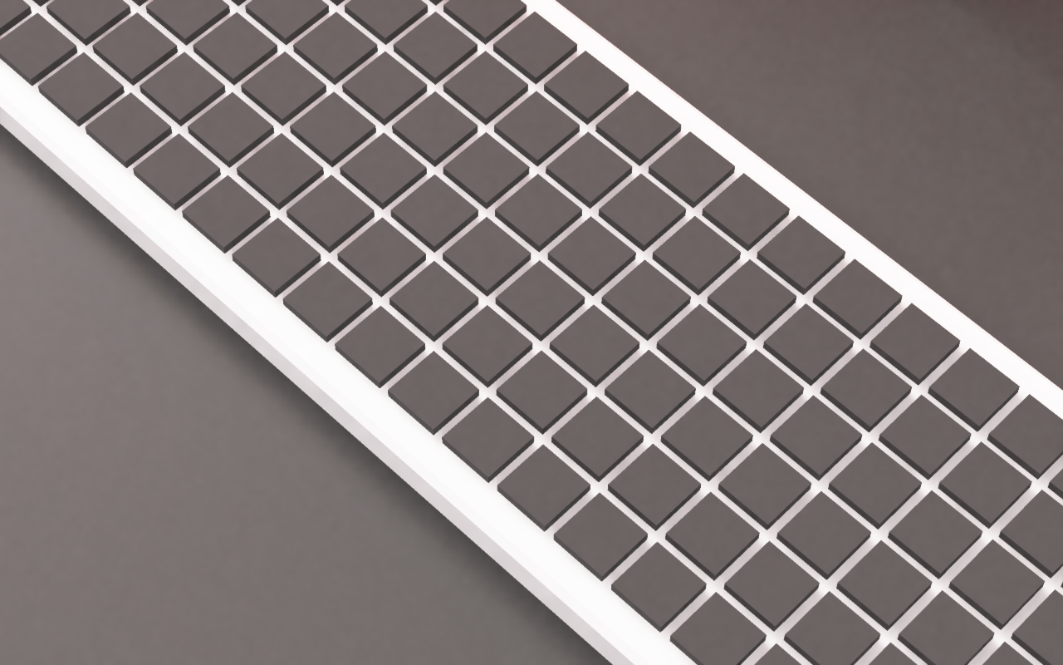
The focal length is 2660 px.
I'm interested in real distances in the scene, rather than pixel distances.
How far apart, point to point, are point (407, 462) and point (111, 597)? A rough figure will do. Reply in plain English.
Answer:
79 mm
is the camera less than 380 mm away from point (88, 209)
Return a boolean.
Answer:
False
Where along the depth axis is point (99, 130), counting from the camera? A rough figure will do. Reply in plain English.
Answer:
Approximately 697 mm.
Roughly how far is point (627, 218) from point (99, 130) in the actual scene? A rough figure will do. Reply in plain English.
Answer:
It's about 141 mm.
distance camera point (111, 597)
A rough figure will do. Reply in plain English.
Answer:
645 mm or so.
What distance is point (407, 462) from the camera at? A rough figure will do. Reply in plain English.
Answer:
About 652 mm.
